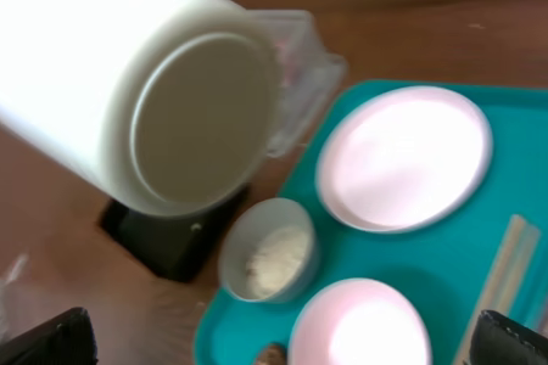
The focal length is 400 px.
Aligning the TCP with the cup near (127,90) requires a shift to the left.
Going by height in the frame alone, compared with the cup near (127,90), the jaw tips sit lower.
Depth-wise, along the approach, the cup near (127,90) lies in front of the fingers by 0.5 in.
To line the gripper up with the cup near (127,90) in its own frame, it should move 1.3 in to the left and 2.2 in up.
